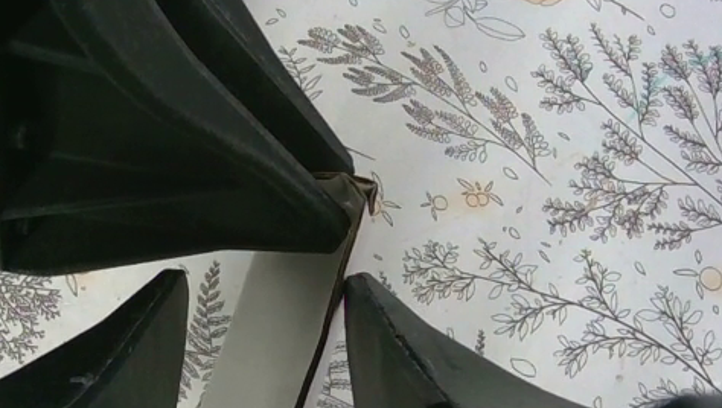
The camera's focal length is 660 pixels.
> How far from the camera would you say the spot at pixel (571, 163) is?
27.5 cm.
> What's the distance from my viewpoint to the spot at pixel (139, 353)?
9.3 cm.
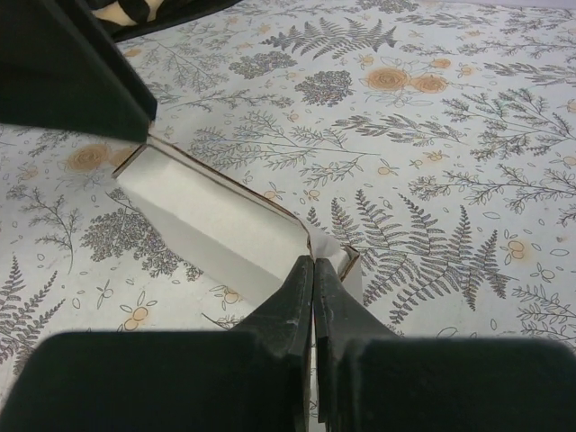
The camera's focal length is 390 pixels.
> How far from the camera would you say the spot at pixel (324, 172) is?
30.3 cm.
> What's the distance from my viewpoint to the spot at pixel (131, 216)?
30.8 cm.
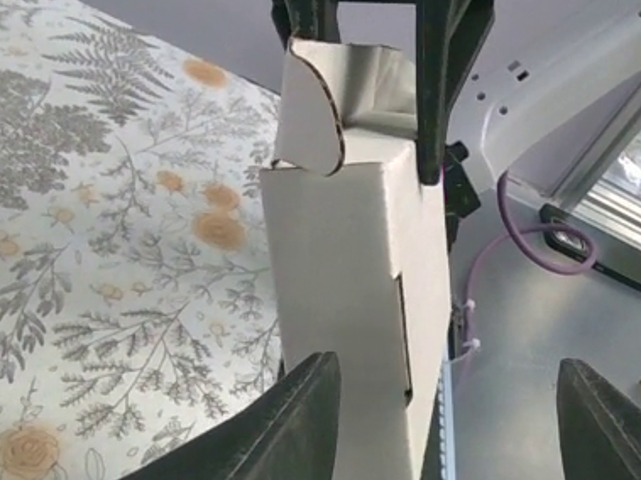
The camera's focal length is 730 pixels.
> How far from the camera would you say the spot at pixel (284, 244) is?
15.6 cm.
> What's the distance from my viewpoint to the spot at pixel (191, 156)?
62.0 cm.
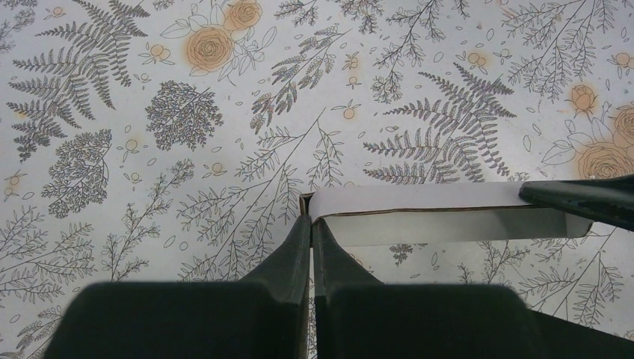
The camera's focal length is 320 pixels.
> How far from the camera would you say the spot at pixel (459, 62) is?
24.7 cm.
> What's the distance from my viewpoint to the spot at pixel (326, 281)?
7.8 cm.
